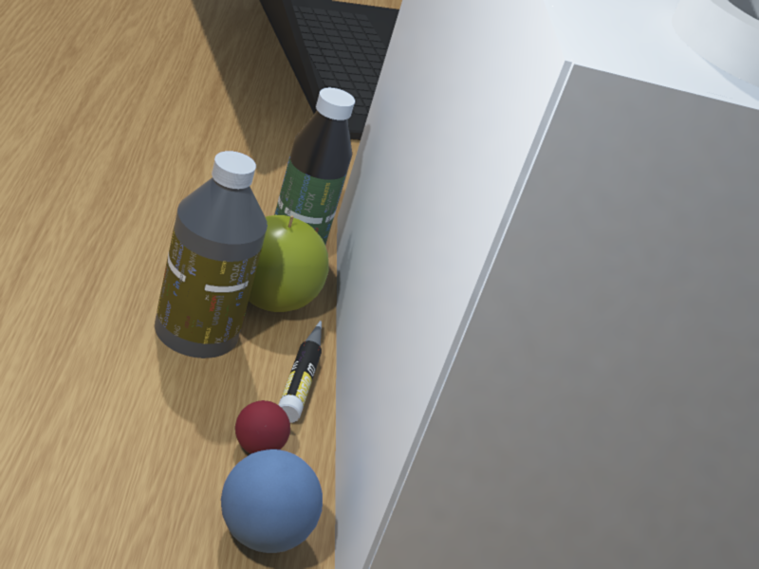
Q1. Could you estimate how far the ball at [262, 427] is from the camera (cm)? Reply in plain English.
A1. Close to 81.3 centimetres.

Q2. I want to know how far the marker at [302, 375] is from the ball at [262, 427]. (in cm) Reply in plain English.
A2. It comes to 8.9 centimetres.

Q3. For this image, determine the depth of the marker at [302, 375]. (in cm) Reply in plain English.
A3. 89.3 centimetres from the camera.

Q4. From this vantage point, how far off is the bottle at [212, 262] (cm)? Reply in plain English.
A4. It's 85.0 centimetres away.

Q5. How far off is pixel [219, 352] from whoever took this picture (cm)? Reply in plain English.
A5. 91.0 centimetres.

